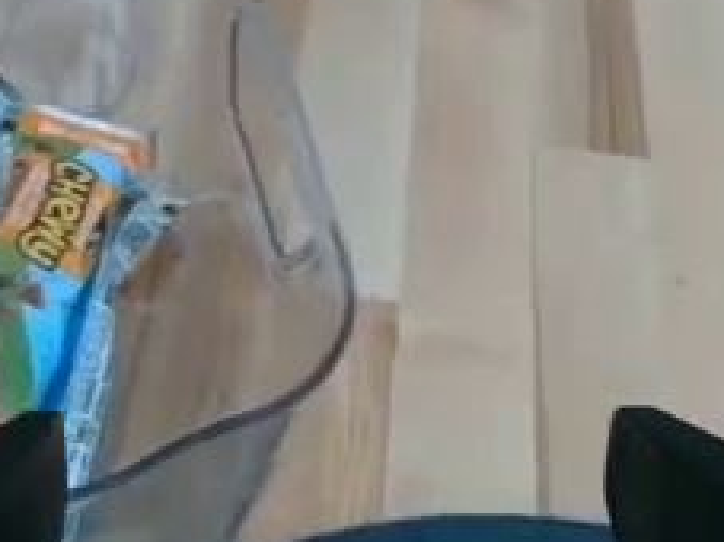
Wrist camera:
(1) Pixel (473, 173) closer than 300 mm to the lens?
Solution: No.
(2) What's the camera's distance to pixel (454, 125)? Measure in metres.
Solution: 0.388 m.
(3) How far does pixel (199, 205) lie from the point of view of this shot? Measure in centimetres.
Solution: 34.9 cm.
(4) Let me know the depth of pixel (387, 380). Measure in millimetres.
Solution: 321 mm.
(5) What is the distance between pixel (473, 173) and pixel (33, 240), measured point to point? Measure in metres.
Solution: 0.165 m.
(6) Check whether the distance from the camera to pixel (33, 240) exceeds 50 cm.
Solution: No.
